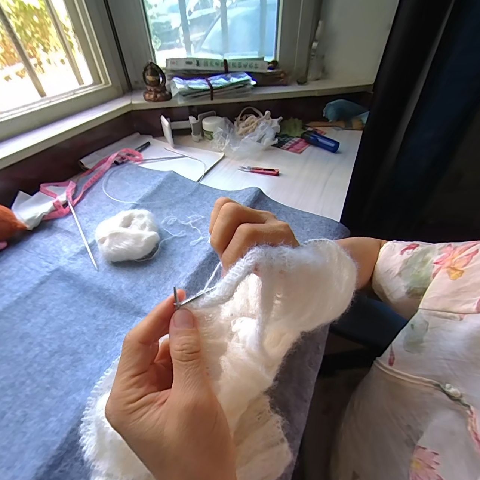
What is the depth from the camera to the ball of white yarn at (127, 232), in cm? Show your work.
Edge pixels: (94, 236), (159, 236)
True size across the line of sight ≈ 11.0 cm
Apparent size = 159 - 94 = 65 px
Focal length ≈ 250 px
Distance from the camera = focal length * true size / apparent size = 250 * 11.0 / 65 = 42.3 cm
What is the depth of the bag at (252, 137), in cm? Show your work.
Edge pixels: (211, 141), (280, 128)
True size across the line of sight ≈ 20.0 cm
Apparent size = sqrt((280 - 211)^2 + (141 - 128)^2) = 70 px
Distance from the camera = focal length * true size / apparent size = 250 * 20.0 / 70 = 71.4 cm
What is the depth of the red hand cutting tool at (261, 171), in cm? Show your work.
Edge pixels: (238, 168), (279, 173)
True size across the line of sight ≈ 10.2 cm
Apparent size = sqrt((279 - 238)^2 + (173 - 168)^2) = 41 px
Distance from the camera = focal length * true size / apparent size = 250 * 10.2 / 41 = 62.2 cm
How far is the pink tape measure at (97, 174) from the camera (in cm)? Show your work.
Edge pixels: (47, 195), (142, 154)
True size across the line of sight ≈ 23.7 cm
Apparent size = sqrt((142 - 47)^2 + (195 - 154)^2) = 103 px
Distance from the camera = focal length * true size / apparent size = 250 * 23.7 / 103 = 57.5 cm
